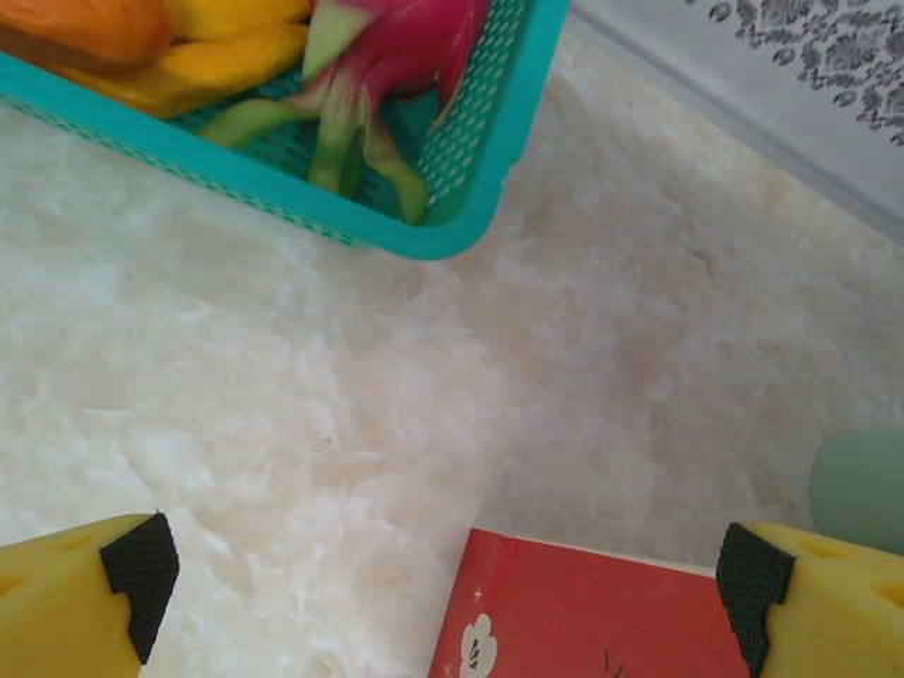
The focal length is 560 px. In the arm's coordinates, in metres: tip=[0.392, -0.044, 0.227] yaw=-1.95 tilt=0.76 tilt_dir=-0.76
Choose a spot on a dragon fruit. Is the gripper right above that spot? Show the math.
Dragon fruit: pixel (375, 50)
Going straight down, the gripper lands at: (309, 498)
Error right in the picture ≈ 0.010 m
Error up in the picture ≈ 0.218 m
Picture right, in the arm's axes = (cos(yaw), sin(yaw)) = (cos(-1.95), sin(-1.95)) = (-0.370, -0.929)
Picture up, in the arm's axes = (-sin(yaw), cos(yaw)) = (0.929, -0.370)
Move = error right × picture right + error up × picture up = 0.010 × (-0.370, -0.929) + 0.218 × (0.929, -0.370) = (0.199, -0.090) m
Target = tip + move = (0.392, -0.044) + (0.199, -0.090) = (0.591, -0.134) m
Length of the move = √(0.199² + (-0.090)²) = 0.218 m
Lined up (within 0.02 m)? 0.218 ≥ 0.02, so no
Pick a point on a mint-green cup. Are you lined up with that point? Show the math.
Mint-green cup: pixel (858, 469)
Going straight down, the gripper lands at: (309, 498)
Error right in the picture ≈ 0.347 m
Error up in the picture ≈ 0.018 m
Picture right, in the arm's axes = (cos(yaw), sin(yaw)) = (cos(-1.95), sin(-1.95)) = (-0.370, -0.929)
Picture up, in the arm's axes = (-sin(yaw), cos(yaw)) = (0.929, -0.370)
Move = error right × picture right + error up × picture up = 0.347 × (-0.370, -0.929) + 0.018 × (0.929, -0.370) = (-0.112, -0.329) m
Target = tip + move = (0.392, -0.044) + (-0.112, -0.329) = (0.280, -0.373) m
Length of the move = √((-0.112)² + (-0.329)²) = 0.348 m
Lined up (within 0.02 m)? 0.348 ≥ 0.02, so no
